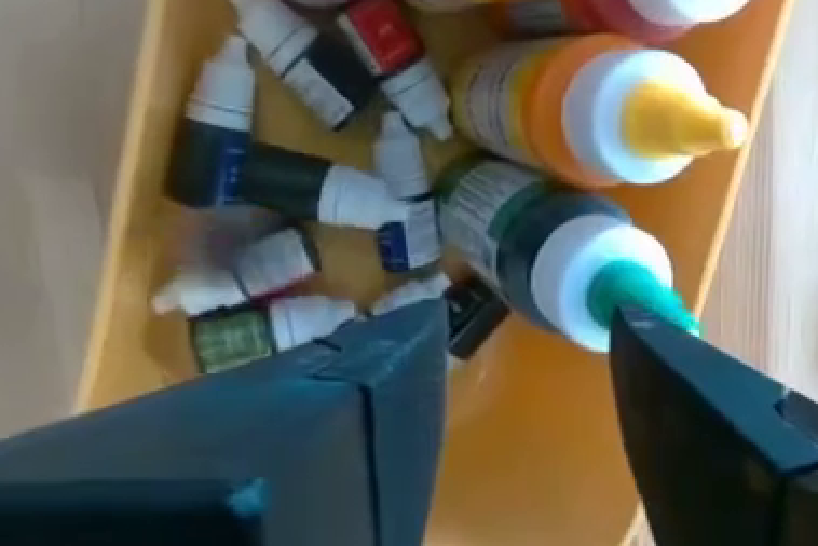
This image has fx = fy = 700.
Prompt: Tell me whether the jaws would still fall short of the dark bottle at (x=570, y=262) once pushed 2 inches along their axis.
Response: no

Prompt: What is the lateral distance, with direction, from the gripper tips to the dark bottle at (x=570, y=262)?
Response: right: 0.4 inches

